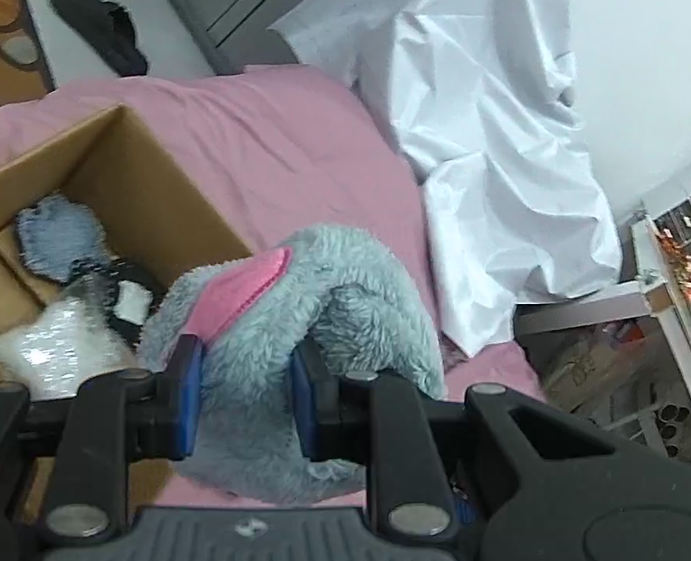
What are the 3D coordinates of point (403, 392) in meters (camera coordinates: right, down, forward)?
(0.010, 0.020, 0.102)

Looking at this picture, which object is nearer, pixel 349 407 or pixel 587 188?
pixel 349 407

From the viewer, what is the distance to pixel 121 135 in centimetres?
31.1

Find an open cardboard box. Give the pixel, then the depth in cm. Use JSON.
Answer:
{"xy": [147, 164], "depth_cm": 31.7}

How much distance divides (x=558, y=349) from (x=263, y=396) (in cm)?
111.7

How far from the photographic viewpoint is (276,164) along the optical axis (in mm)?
550

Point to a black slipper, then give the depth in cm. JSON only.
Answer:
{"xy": [100, 23], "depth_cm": 103.7}

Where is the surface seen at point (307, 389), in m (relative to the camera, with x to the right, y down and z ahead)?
(-0.007, 0.022, 0.114)

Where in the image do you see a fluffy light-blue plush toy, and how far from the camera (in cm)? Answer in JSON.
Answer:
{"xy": [296, 307], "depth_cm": 13.9}

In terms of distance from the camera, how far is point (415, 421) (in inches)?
3.57

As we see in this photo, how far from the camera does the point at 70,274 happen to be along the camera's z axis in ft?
1.017

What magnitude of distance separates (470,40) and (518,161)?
0.658 ft

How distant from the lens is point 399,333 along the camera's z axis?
6.11 inches

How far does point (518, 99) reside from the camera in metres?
0.937

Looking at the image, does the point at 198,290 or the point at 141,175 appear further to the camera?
the point at 141,175

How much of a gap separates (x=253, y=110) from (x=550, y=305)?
1.981 feet

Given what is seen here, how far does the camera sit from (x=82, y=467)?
7.0 centimetres

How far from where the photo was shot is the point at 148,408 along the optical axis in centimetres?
9.9

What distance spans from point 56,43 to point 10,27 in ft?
0.348

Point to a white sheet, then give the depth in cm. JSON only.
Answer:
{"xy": [476, 78], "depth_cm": 85.8}

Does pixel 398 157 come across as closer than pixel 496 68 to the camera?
Yes
